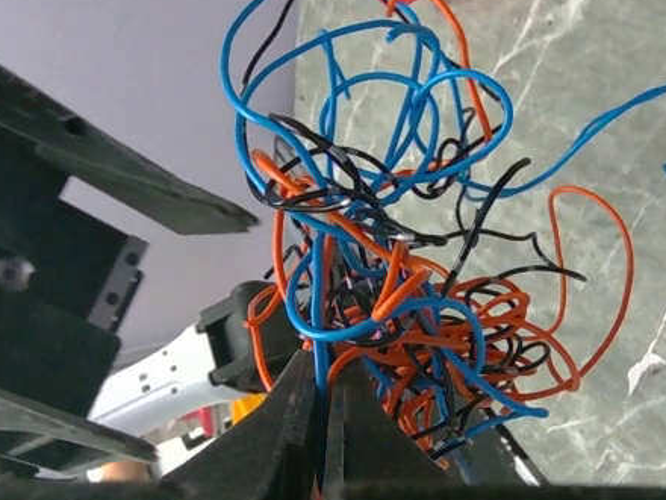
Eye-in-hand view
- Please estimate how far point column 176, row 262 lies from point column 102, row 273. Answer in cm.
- 54.8 centimeters
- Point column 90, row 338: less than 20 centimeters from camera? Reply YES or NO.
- NO
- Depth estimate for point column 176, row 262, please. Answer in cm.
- 83.5 centimeters
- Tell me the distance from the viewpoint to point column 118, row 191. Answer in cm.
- 26.6 centimeters
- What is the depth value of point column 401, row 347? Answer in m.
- 0.145 meters
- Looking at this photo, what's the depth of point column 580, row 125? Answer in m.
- 0.331 meters
